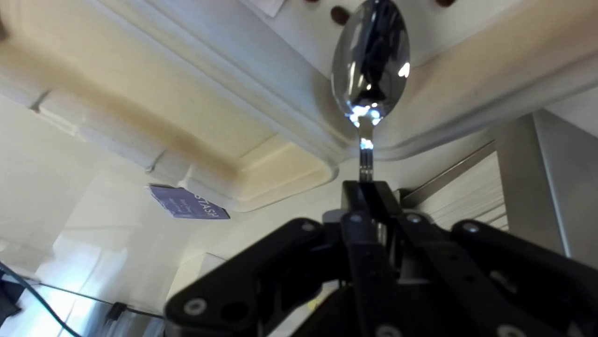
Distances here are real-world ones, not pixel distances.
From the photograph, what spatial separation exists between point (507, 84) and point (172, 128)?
24.3 centimetres

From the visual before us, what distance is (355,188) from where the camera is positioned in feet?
0.51

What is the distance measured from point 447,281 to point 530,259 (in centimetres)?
3.5

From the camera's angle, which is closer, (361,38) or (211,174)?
(361,38)

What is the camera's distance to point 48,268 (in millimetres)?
903

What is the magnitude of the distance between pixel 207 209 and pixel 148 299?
782 mm

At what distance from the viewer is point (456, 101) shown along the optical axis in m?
0.17

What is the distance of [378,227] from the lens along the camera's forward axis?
0.465ft

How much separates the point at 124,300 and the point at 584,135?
4.154 ft

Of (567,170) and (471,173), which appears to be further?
(471,173)

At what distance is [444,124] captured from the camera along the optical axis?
173mm

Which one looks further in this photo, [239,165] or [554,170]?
[239,165]

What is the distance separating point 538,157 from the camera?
17.3 centimetres

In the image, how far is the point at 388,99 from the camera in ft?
0.55

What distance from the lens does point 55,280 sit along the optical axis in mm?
1044

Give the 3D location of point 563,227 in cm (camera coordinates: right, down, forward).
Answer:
(11.3, 2.5, 14.8)

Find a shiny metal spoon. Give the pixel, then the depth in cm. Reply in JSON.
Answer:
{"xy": [372, 65], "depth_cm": 15.6}

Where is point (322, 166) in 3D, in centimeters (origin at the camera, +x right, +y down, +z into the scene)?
(1.5, -0.2, 26.4)
